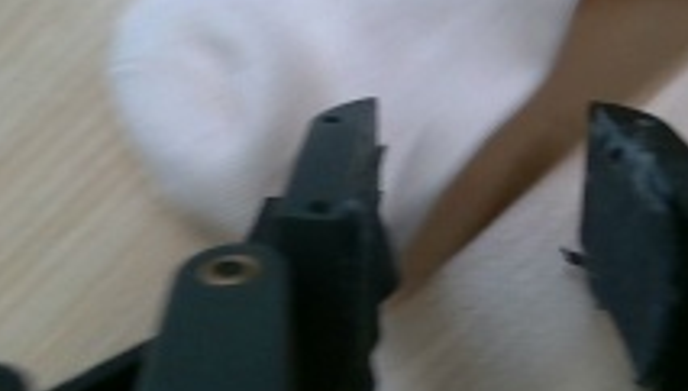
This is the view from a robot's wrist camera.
Seen from the camera, the spot at (305, 189) lies at a depth of 7.8 centimetres.
Seen from the camera, of the spot at (79, 331) and the spot at (337, 266) the further one is the spot at (79, 331).
Looking through the camera, the spot at (308, 98) is about 11.6 centimetres away.
